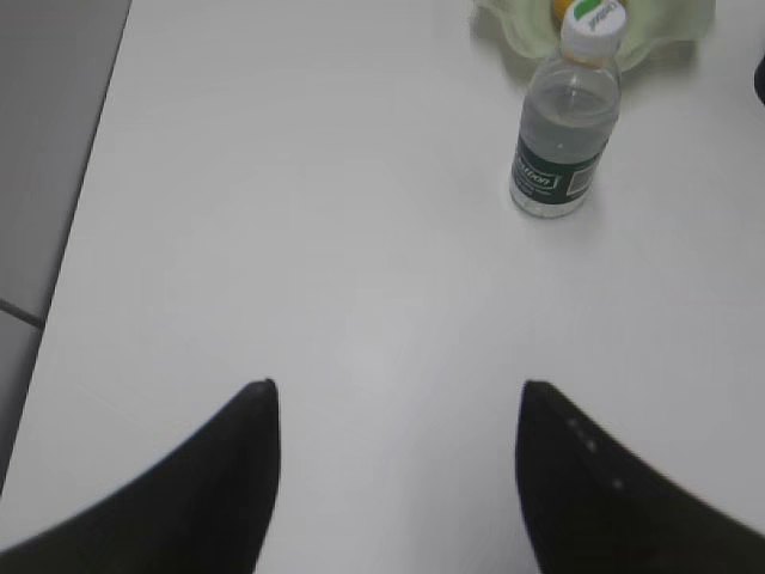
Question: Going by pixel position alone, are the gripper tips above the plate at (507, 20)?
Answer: No.

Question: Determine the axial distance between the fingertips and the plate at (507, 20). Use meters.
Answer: 0.428m from the fingertips.

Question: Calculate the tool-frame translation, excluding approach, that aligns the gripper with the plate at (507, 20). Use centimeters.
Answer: You'd move 9.7cm right and 9.0cm up.

